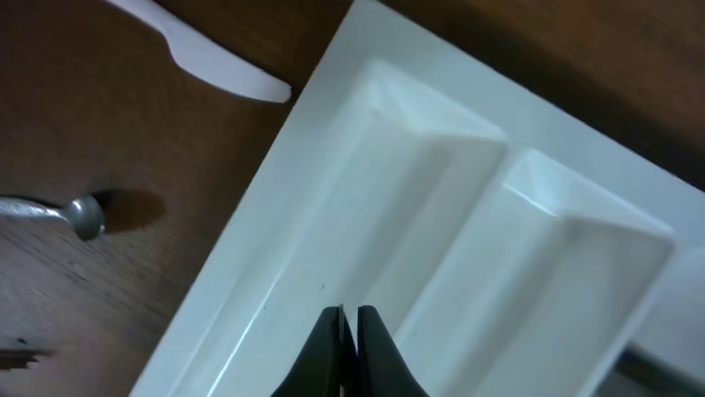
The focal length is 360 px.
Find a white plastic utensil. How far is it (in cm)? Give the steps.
Location: (202, 56)
Opposite edges: (185, 70), (205, 37)
Size in the image = √((205 − 185)² + (70 − 37)²) = 39 px
Real size ≈ 2.3 cm
Depth = focal length × real size / size in the image = 360 × 2.3 / 39 = 21.2 cm
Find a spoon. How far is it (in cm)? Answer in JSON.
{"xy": [82, 213], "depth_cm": 21.6}
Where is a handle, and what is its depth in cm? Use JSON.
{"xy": [18, 207], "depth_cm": 21.9}
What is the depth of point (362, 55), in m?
0.157
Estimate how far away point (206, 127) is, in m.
0.211
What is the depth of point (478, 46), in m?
0.201
